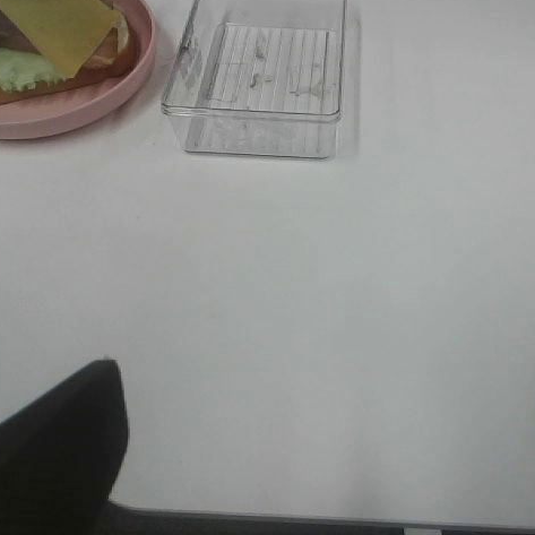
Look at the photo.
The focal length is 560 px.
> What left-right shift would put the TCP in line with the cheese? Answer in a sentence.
The horizontal offset in the image from the tool tip to the cheese is 7.8 inches left.
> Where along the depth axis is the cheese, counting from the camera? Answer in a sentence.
The z-distance from the camera to the cheese is 17.8 inches.
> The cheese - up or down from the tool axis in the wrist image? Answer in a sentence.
To face the cheese head-on, the arm should shift in its camera frame up.
